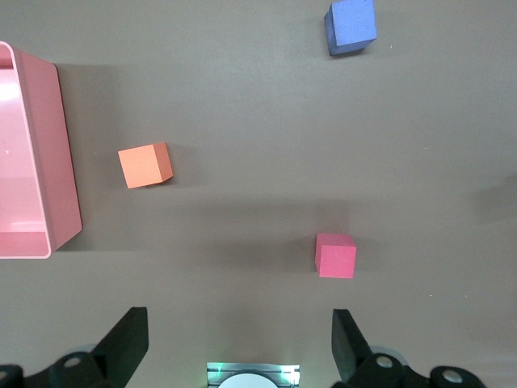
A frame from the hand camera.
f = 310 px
Q1. How far from the camera would you say the orange block seen at (146, 163) is?
A1. 50.2 cm

Q2. What distance separates the red block seen at (336, 250) from the camera?
A2. 52.8 cm

Q3. Estimate the orange block seen at (146, 163)'s real width, not how big it looks in the image.
A3. 7.6 cm

Q4. What's the distance to the blue block seen at (350, 27) from the camera position?
A4. 44.5 cm

Q5. Do you know how wide the red block seen at (336, 250) is?
A5. 6.5 cm

Q6. How much is the distance from the orange block seen at (146, 163) to the red block seen at (336, 250)?
A6. 34.3 cm

